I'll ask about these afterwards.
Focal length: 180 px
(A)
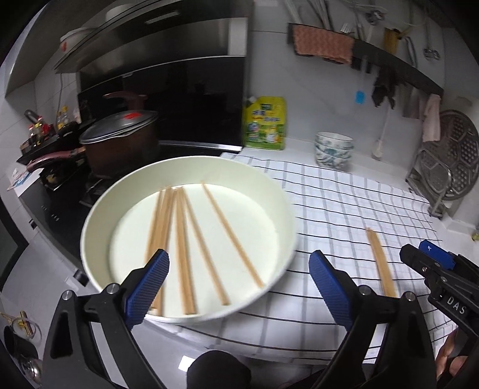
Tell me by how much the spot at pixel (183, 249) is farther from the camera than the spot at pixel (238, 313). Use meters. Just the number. 0.041
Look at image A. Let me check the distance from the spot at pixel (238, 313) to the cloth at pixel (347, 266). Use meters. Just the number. 0.186
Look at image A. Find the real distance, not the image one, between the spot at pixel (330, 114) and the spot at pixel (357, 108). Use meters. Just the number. 0.101
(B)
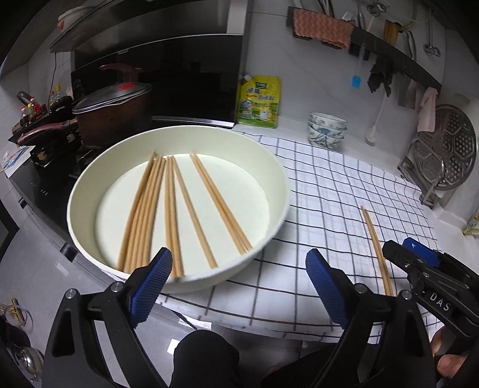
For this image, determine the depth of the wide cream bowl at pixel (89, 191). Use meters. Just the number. 0.202
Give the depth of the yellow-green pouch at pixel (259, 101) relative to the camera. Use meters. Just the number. 0.520
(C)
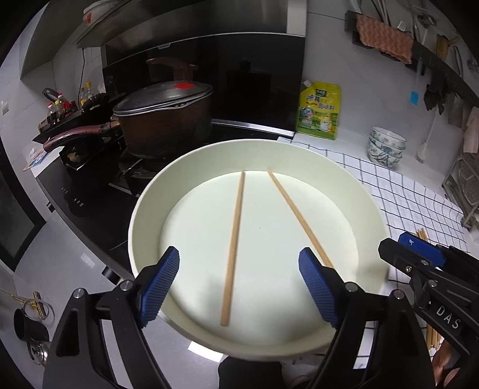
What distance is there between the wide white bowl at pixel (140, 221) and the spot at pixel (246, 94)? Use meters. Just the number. 0.454
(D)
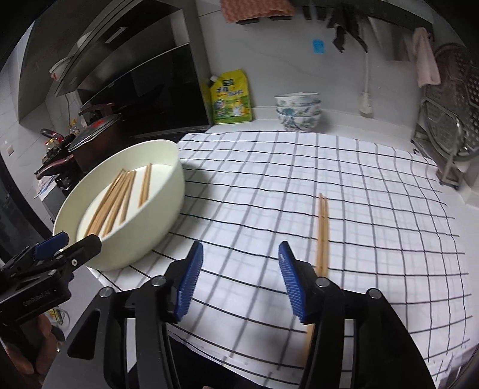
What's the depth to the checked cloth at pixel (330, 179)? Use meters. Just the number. 0.290
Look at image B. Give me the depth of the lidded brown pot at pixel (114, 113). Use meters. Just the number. 0.249
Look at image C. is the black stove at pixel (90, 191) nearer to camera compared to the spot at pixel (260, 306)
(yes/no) No
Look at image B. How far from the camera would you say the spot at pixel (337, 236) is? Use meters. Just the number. 0.260
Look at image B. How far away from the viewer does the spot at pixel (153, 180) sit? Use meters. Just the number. 0.266
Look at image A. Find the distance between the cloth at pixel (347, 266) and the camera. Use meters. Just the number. 0.243
